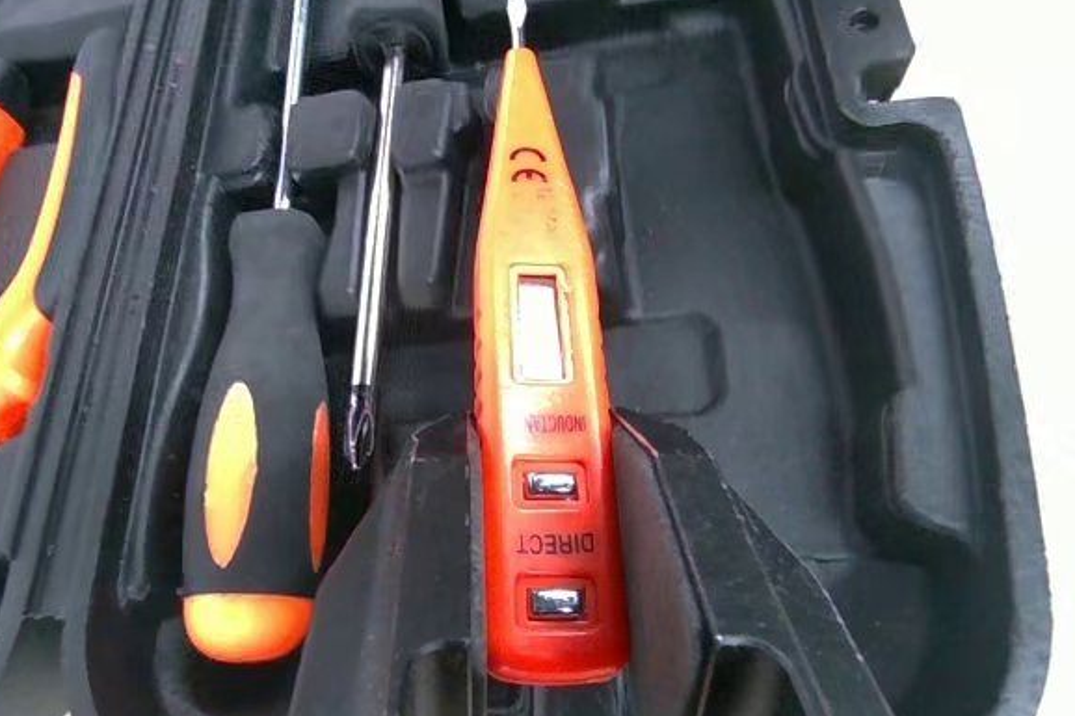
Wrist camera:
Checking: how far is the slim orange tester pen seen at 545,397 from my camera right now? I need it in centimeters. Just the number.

9.3

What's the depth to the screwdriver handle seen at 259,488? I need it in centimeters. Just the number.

12.2

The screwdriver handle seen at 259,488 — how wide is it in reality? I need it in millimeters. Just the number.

22

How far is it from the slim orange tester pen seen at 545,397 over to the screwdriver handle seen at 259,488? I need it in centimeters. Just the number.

5.6

